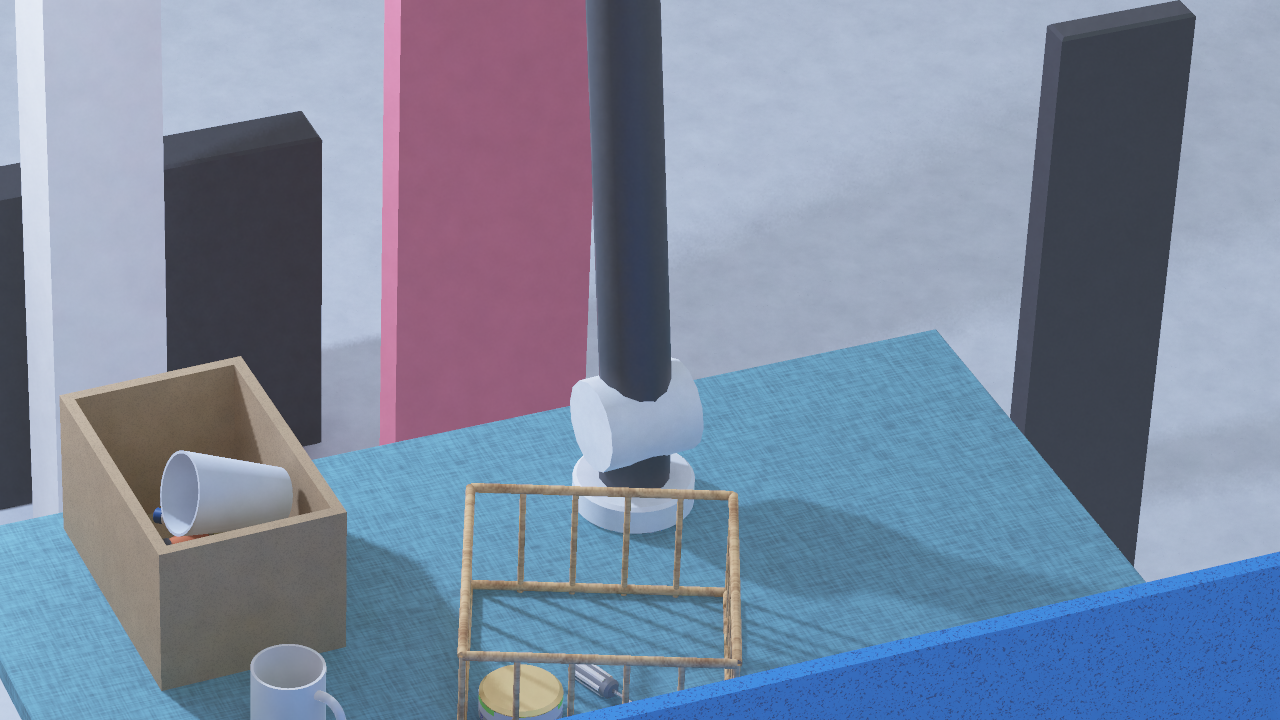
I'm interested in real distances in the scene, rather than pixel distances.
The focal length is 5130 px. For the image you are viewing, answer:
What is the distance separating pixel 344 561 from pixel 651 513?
38.7cm

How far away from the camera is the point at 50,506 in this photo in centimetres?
667.8

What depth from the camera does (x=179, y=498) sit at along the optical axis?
5.232 m

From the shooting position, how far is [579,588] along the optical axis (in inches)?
209.98

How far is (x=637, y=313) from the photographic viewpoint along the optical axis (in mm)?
5324

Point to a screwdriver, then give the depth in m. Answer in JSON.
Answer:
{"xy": [597, 680], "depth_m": 5.189}

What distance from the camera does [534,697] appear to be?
5136 mm

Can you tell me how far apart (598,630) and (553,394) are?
4.340 ft

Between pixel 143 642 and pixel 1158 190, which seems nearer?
pixel 143 642

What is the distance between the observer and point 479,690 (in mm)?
5147

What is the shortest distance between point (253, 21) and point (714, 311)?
1.046 metres

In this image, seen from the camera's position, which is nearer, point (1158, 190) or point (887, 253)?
point (1158, 190)

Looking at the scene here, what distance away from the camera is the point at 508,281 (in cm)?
646.2

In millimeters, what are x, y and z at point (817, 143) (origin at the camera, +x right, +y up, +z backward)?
(266, 325, -7707)

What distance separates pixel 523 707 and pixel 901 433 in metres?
0.683

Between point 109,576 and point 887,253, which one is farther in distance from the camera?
point 887,253

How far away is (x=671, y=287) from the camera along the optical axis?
24.165 feet

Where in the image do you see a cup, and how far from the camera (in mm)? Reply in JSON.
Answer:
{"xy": [221, 494], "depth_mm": 5169}

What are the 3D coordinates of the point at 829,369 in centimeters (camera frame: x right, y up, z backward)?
(21.1, -1.1, -570.3)
